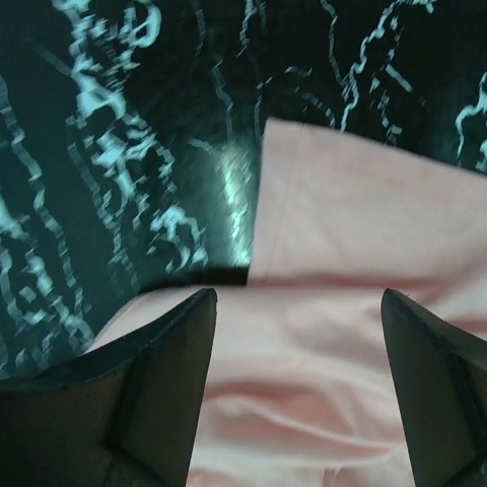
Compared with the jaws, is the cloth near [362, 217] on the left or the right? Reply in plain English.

With the gripper as reference, the cloth near [362, 217] sits to the right.

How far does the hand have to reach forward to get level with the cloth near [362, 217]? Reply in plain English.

The gripper's remaining advance to be level with the cloth near [362, 217] is 8.4 cm.

